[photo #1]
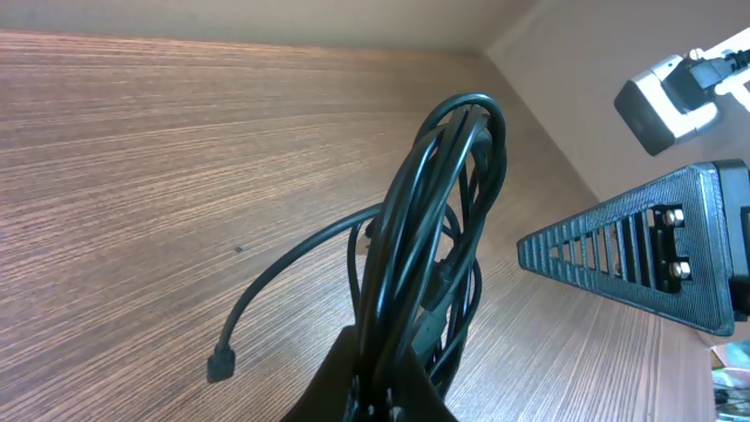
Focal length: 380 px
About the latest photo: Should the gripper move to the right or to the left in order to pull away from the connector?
right
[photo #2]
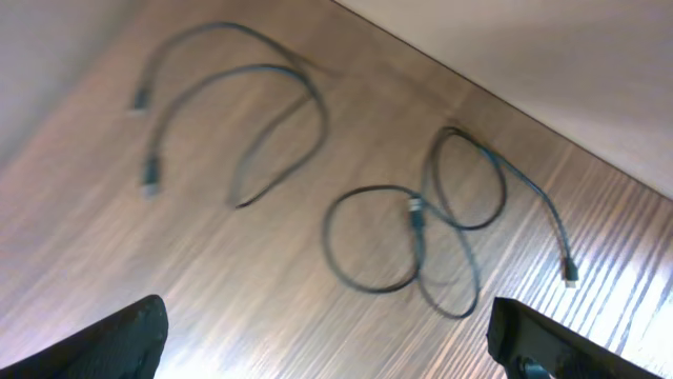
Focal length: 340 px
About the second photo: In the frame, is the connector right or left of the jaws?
right
